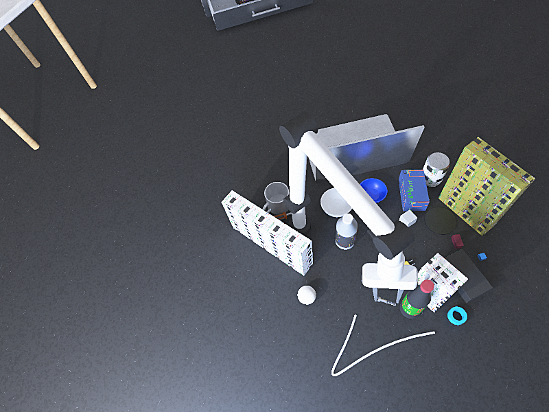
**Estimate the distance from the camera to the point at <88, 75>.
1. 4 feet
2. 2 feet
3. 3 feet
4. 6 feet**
4. 6 feet

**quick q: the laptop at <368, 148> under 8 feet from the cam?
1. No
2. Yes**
2. Yes

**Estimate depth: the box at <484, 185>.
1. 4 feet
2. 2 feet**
1. 4 feet

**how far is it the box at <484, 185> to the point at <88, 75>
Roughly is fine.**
5 feet

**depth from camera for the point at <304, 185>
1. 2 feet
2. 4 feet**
2. 4 feet

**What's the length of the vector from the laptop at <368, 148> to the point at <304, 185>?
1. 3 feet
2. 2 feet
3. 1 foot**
3. 1 foot

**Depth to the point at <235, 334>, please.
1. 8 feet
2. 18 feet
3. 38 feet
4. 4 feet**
4. 4 feet

